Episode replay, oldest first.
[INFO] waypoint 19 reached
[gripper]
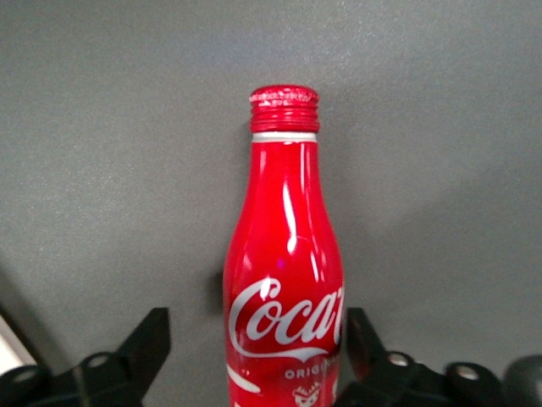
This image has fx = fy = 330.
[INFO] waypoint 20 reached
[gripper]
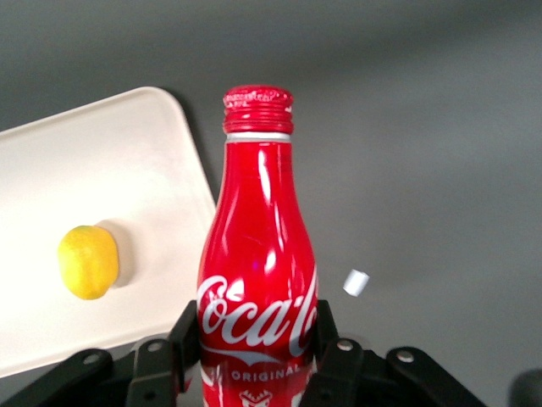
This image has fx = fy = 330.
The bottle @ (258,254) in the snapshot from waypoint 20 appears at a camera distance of 120mm.
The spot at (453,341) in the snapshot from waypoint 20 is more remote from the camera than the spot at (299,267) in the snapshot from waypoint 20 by 269mm.
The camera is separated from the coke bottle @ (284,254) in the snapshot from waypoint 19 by 117mm.
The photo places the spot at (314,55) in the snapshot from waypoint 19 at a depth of 153mm.
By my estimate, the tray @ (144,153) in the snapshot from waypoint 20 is 344mm from the camera.
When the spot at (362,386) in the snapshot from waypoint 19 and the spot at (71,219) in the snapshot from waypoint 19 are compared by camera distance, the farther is the spot at (71,219) in the snapshot from waypoint 19.
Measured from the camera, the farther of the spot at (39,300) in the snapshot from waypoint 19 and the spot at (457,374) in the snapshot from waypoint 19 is the spot at (39,300) in the snapshot from waypoint 19.
